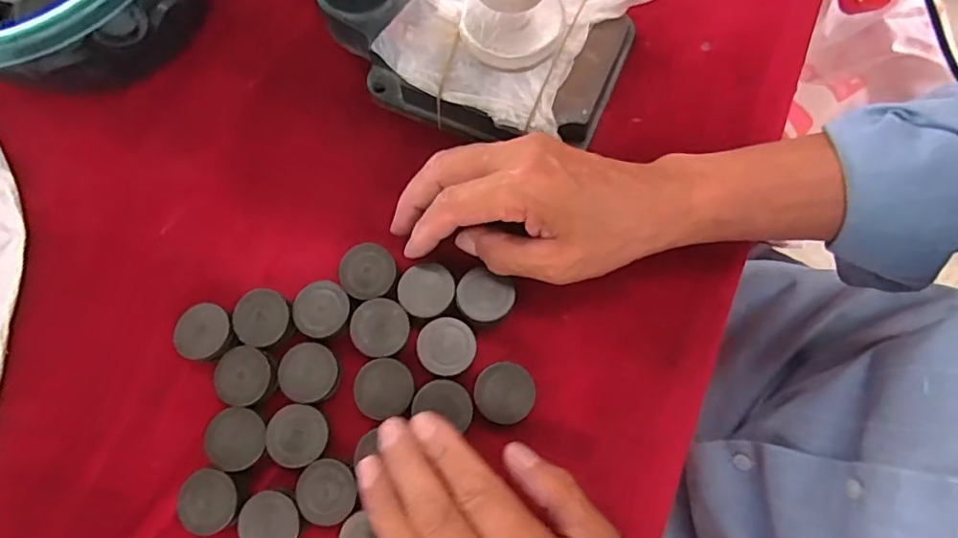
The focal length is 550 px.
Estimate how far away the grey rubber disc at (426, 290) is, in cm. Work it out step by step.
Edge pixels: (396, 290), (455, 290)
Actual size ~ 3.3 cm
Apparent size = 455 - 396 = 59 px
Depth = focal length * actual size / apparent size = 550 * 3.3 / 59 = 30.8 cm
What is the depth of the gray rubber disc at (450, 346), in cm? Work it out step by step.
Edge pixels: (416, 346), (477, 346)
Actual size ~ 3.4 cm
Apparent size = 477 - 416 = 61 px
Depth = focal length * actual size / apparent size = 550 * 3.4 / 61 = 30.7 cm
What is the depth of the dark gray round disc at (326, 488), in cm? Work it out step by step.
Edge pixels: (326, 458), (326, 527)
Actual size ~ 3.6 cm
Apparent size = 527 - 458 = 69 px
Depth = focal length * actual size / apparent size = 550 * 3.6 / 69 = 28.7 cm
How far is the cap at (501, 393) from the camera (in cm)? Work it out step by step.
Edge pixels: (504, 361), (504, 425)
Actual size ~ 3.5 cm
Apparent size = 425 - 361 = 64 px
Depth = focal length * actual size / apparent size = 550 * 3.5 / 64 = 30.1 cm
